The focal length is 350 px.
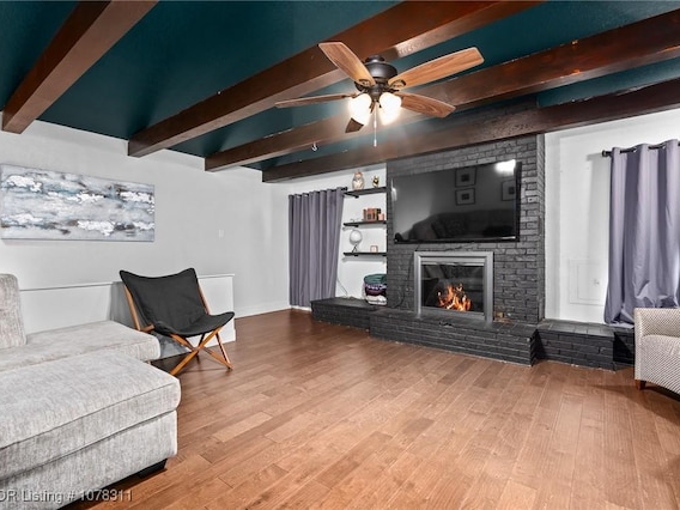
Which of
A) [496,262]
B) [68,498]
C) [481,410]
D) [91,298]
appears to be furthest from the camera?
[496,262]

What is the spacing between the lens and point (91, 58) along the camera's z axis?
2.06 metres

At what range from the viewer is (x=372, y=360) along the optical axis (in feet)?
11.2

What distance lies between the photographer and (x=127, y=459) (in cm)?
157

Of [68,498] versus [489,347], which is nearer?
[68,498]

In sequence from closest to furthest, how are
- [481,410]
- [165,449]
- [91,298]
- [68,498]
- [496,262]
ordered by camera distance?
[68,498] < [165,449] < [481,410] < [91,298] < [496,262]

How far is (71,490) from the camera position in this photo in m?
1.42

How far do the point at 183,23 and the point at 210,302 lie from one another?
8.95 ft

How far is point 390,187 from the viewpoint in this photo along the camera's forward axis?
15.1 feet

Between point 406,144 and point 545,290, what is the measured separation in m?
2.23

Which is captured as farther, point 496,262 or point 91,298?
point 496,262

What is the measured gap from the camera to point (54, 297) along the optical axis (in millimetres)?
2889

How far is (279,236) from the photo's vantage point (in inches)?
248

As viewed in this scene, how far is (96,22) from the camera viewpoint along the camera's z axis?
172cm

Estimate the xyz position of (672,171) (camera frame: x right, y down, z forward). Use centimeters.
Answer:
(292, -73, 321)

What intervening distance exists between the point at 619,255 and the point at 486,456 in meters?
2.71

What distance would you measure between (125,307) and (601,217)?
4819 mm

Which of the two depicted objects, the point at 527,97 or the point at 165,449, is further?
the point at 527,97

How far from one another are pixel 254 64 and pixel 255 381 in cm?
245

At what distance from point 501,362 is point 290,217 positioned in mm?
4100

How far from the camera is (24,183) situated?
3461mm

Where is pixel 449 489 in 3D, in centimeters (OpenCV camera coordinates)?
(50, 106, 163)

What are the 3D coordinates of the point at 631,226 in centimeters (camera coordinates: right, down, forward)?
(277, -27, 345)
